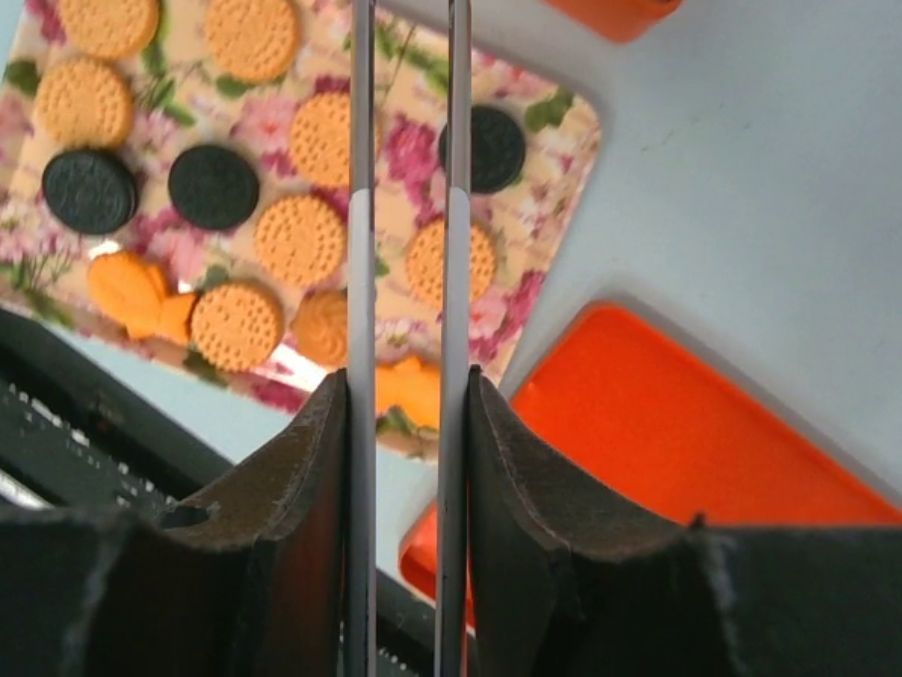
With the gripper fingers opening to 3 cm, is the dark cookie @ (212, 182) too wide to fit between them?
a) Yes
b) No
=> a
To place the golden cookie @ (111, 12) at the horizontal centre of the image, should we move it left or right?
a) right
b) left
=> a
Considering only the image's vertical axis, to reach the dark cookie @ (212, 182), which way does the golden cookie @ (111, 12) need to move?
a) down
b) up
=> a
